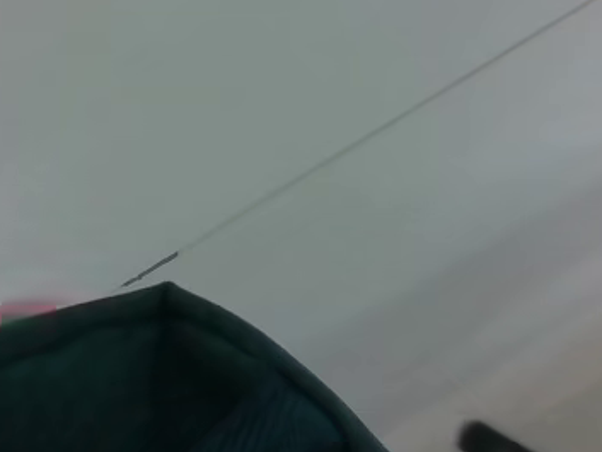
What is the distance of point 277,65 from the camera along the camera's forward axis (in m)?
0.61

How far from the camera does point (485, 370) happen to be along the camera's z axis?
134.9cm

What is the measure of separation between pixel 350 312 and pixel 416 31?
38.8 centimetres

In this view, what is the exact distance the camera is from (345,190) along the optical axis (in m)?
0.78

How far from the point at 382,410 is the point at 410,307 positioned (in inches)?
10.70

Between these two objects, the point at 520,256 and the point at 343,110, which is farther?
the point at 520,256

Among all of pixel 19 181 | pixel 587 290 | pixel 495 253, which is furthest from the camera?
pixel 587 290

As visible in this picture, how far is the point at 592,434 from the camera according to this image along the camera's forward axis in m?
1.72

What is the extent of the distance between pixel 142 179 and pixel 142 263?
9.9 cm

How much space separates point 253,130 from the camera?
2.154ft

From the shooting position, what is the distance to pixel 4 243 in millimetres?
626

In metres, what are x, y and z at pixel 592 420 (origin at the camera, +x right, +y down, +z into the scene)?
(0.459, 0.307, 1.728)

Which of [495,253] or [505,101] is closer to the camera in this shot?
[505,101]

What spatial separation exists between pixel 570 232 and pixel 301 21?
0.58m

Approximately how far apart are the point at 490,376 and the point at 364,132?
2.387ft

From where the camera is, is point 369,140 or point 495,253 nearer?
point 369,140

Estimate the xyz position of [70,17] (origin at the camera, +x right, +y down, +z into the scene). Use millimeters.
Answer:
(-113, -103, 501)

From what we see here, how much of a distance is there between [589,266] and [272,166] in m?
0.61

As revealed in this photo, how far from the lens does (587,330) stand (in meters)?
1.42

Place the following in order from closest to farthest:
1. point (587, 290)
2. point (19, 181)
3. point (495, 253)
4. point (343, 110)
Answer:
point (19, 181) < point (343, 110) < point (495, 253) < point (587, 290)

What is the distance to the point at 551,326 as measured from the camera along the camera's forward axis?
132.8 centimetres

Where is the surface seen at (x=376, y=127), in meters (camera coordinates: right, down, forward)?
(0.052, -0.069, 0.728)

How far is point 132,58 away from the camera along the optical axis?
54.7 centimetres
